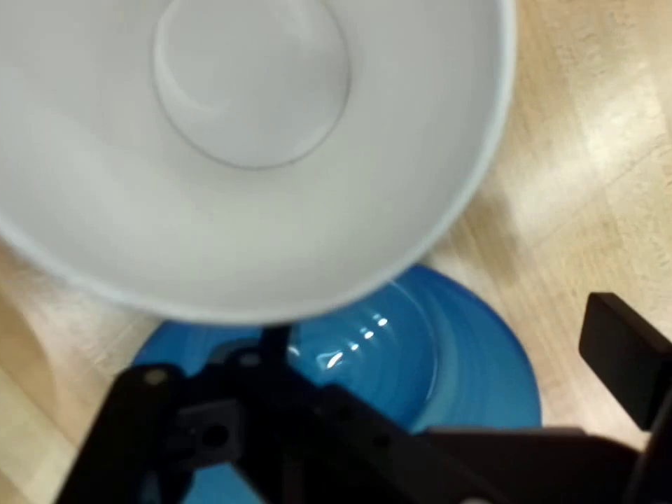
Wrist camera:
What's the additional depth of the point at [346, 362] compared with the point at [617, 374]? Roughly 1.9 inches.
Where along the depth axis is the point at [396, 390], counting from the camera? Roughly 7.4 inches.
Find the real distance, not the image one, between the point at [617, 374] and the point at [387, 297]. Roughly 2.9 inches.
Tell me which of the point at [479, 330] and the point at [284, 124] sits nearer to the lens. The point at [284, 124].
How far away does the point at [387, 297] sit from the point where this was shot? Roughly 7.1 inches.
Is distance camera to the point at [653, 222] smaller than 5 inches? Return a boolean. False
Roughly how far is the point at [653, 222] from the point at [479, 330] in the actual scene? Roughly 2.9 inches.
